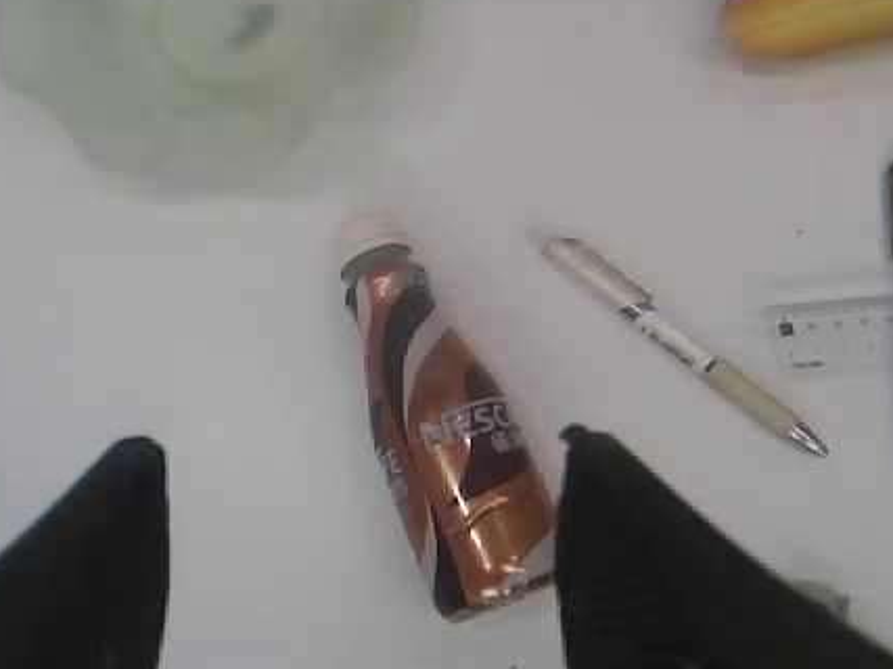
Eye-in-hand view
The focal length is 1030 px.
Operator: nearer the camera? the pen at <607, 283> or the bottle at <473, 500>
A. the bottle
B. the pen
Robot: A
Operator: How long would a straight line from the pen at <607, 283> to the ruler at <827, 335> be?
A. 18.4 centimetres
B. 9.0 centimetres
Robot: B
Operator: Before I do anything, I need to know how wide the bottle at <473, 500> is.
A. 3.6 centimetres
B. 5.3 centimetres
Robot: B
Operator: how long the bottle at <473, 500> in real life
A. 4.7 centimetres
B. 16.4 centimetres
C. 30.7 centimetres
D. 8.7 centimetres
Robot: B
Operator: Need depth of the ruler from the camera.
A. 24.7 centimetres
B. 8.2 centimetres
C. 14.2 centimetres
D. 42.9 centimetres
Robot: D
